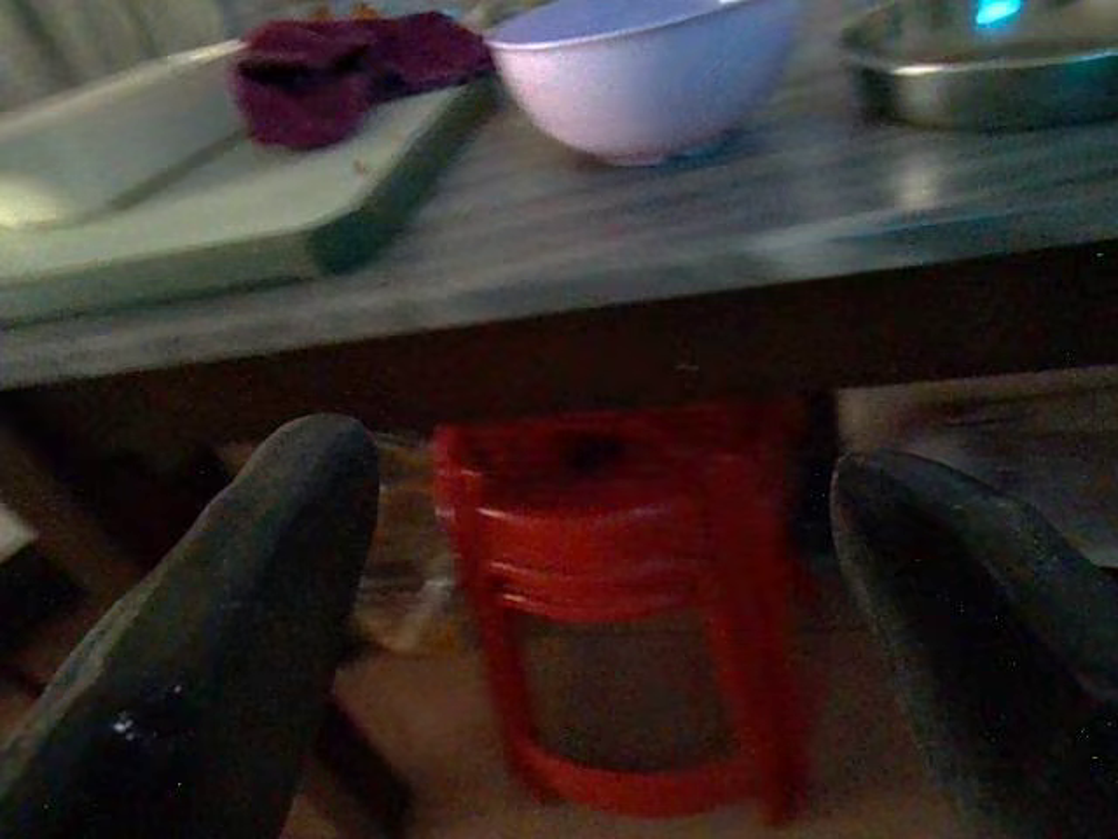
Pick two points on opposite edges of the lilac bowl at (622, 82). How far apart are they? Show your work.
True size ≈ 11.2 cm
Opposite edges: (503, 82), (776, 82)
Size in pixels = 776 − 503 = 273 px
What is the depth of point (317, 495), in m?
0.077
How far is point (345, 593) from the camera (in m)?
0.087
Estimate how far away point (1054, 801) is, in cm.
6.3
